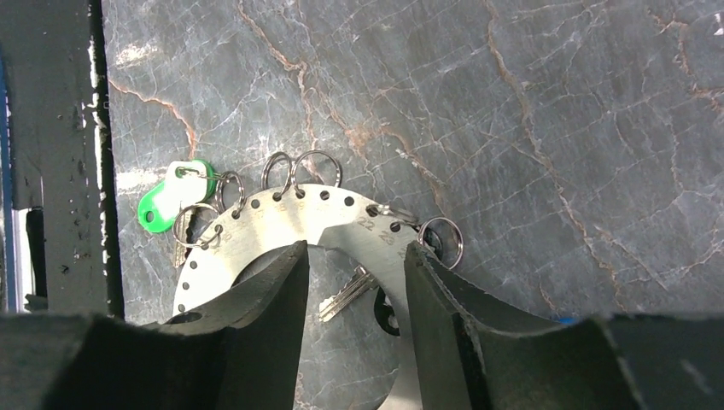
What is the true 3D distance from the point at (566, 47) to the point at (431, 82)?
A: 5.8cm B: 1.4cm C: 3.6cm D: 2.2cm
Answer: A
Between the point at (128, 269) and the green key seen at (169, 205), how far is it?
A: 2.8cm B: 1.9cm C: 4.1cm
Answer: C
Of the two, the point at (431, 82) and the point at (34, 250), which is closest to the camera?
A: the point at (431, 82) B: the point at (34, 250)
Answer: A
